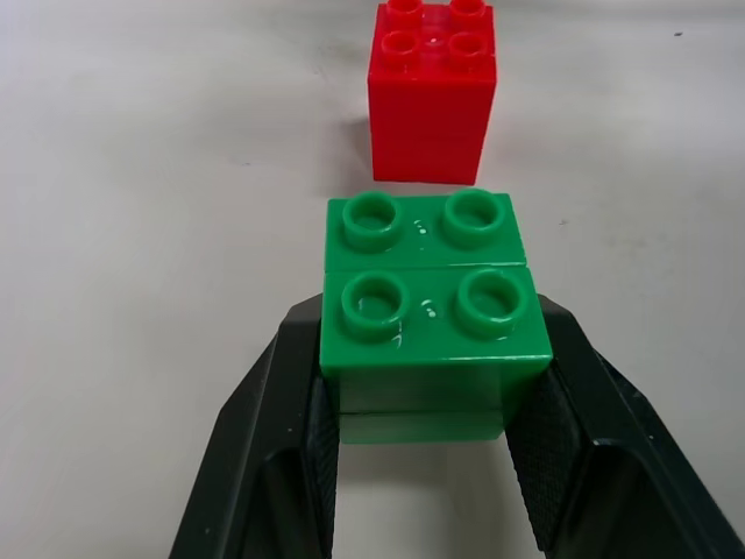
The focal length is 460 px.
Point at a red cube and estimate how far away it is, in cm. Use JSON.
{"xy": [433, 87], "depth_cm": 11.1}
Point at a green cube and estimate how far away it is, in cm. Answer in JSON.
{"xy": [431, 316], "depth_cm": 7.0}
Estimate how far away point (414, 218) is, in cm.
8.0
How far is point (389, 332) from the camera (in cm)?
6.7
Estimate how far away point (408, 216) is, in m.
0.080
